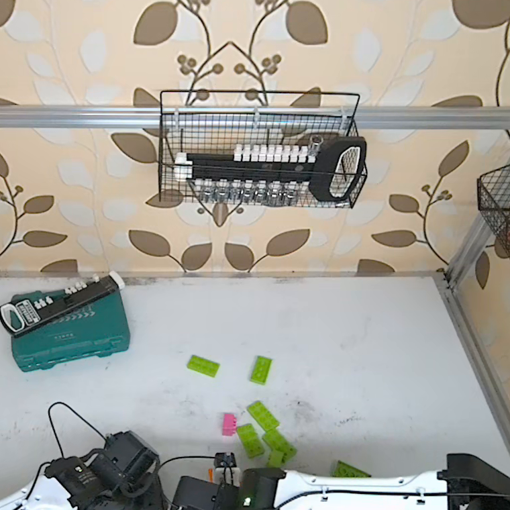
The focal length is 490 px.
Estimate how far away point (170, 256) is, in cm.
122.7
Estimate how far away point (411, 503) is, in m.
0.470
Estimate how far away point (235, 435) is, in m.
0.964
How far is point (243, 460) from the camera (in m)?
0.928
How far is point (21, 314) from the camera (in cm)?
106.3
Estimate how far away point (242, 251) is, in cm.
121.0
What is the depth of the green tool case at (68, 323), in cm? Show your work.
Edge pixels: (12, 336), (125, 310)
Actual size ≈ 24.8 cm
Size in pixels = √((125 − 12)² + (336 − 310)²) = 116 px
Depth = focal length × actual size ÷ size in pixels = 490 × 24.8 ÷ 116 = 104.8 cm
